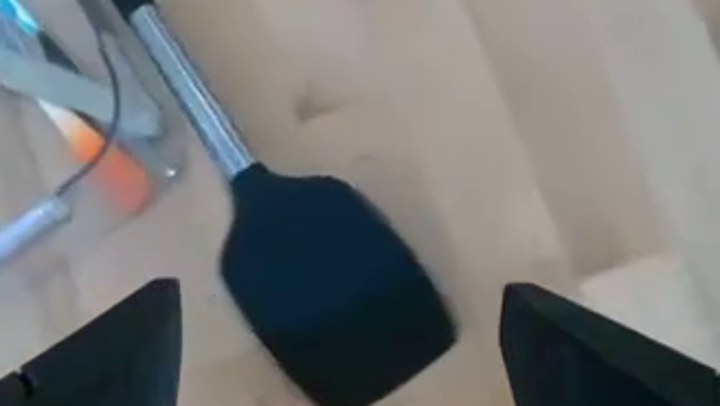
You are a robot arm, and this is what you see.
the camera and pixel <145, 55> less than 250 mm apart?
nope
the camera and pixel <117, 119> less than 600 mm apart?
yep
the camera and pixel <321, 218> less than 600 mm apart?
yep
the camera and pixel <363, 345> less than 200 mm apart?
nope
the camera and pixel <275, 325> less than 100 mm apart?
nope
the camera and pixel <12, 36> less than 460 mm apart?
yep
